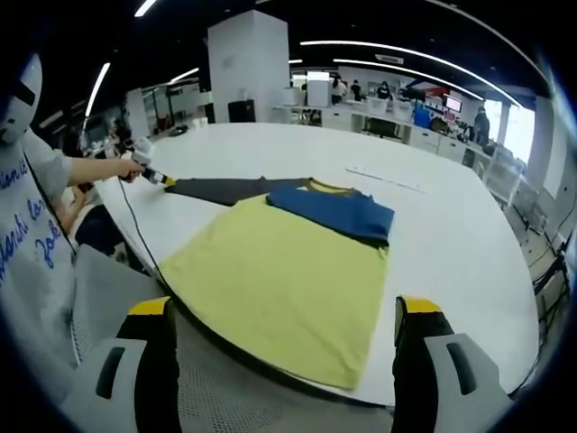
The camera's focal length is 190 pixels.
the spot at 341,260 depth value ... 30.6 cm
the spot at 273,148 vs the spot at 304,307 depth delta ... 53.5 cm
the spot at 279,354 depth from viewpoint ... 19.2 cm
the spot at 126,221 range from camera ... 41.9 cm
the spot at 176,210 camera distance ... 44.6 cm
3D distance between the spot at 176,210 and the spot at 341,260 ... 41.6 cm
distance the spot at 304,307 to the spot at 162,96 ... 727.8 cm
